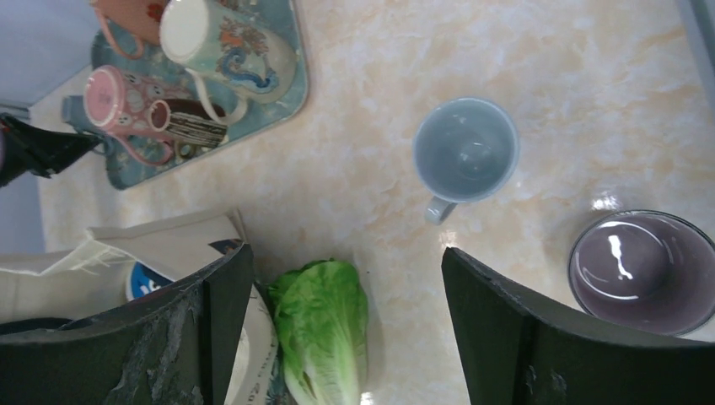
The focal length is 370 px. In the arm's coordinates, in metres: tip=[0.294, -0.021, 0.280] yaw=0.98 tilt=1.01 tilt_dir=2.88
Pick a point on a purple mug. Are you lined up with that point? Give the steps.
Purple mug: at (641, 270)
Where the gripper would land if lowered straight down: (467, 238)
Error right in the picture ≈ 0.149 m
Error up in the picture ≈ -0.025 m
Picture right, in the arm's axes = (cos(yaw), sin(yaw)) = (cos(0.98), sin(0.98)) = (0.557, 0.830)
Picture up, in the arm's axes = (-sin(yaw), cos(yaw)) = (-0.830, 0.557)
Move = error right · picture right + error up · picture up = 0.149 · (0.557, 0.830) + (-0.025) · (-0.830, 0.557) = (0.104, 0.110) m
Goal = tip + move = (0.294, -0.021) + (0.104, 0.110) = (0.398, 0.089) m
Length of the move = √(0.104² + 0.110²) = 0.151 m
Lined up (within 0.02 m)? 0.151 ≥ 0.02, so no
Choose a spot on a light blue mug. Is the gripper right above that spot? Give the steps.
Light blue mug: at (465, 150)
Where the gripper would land if lowered straight down: (467, 238)
Error right in the picture ≈ 0.005 m
Error up in the picture ≈ 0.090 m
Picture right, in the arm's axes = (cos(yaw), sin(yaw)) = (cos(0.98), sin(0.98)) = (0.557, 0.830)
Picture up, in the arm's axes = (-sin(yaw), cos(yaw)) = (-0.830, 0.557)
Move = error right · picture right + error up · picture up = 0.005 · (0.557, 0.830) + 0.090 · (-0.830, 0.557) = (-0.072, 0.054) m
Goal = tip + move = (0.294, -0.021) + (-0.072, 0.054) = (0.222, 0.033) m
Length of the move = √((-0.072)² + 0.054²) = 0.090 m
Lined up (within 0.02 m)? 0.090 ≥ 0.02, so no
